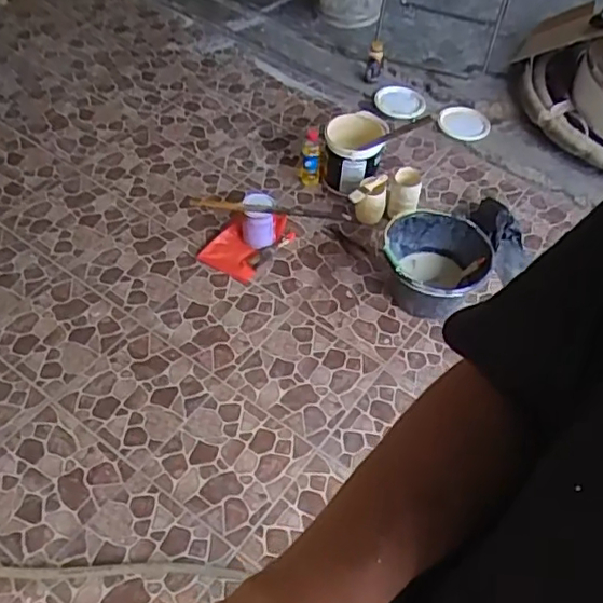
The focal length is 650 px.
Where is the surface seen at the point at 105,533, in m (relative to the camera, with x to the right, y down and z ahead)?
(-0.425, 0.503, 1.413)

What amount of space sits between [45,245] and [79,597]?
1.00m

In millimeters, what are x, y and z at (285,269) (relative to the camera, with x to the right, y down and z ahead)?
(-46, -91, 1857)

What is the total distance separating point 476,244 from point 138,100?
1252 millimetres

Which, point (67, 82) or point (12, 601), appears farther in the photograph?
point (67, 82)

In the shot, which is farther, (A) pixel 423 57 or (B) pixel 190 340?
(A) pixel 423 57

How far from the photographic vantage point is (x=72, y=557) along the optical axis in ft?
4.53

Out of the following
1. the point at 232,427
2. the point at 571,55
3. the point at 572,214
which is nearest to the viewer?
the point at 232,427

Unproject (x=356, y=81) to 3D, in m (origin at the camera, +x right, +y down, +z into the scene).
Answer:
(0.201, -0.803, 2.404)

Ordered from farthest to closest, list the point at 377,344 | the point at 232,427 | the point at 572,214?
the point at 572,214, the point at 377,344, the point at 232,427

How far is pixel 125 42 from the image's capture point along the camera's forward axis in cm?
247.5

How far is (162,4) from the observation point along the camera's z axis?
2625 millimetres

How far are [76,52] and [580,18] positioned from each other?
1.86 metres

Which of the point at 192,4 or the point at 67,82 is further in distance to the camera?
the point at 192,4

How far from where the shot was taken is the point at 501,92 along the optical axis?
2.26 m

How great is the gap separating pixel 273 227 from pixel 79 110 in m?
0.87

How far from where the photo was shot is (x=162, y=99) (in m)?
2.29

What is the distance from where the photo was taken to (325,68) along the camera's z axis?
2424mm

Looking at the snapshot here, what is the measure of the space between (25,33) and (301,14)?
105.5 cm

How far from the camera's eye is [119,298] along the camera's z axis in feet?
5.91

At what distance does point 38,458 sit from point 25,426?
0.304 ft

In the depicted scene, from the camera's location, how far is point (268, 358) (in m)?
1.69

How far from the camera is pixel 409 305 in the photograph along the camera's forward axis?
1805 millimetres
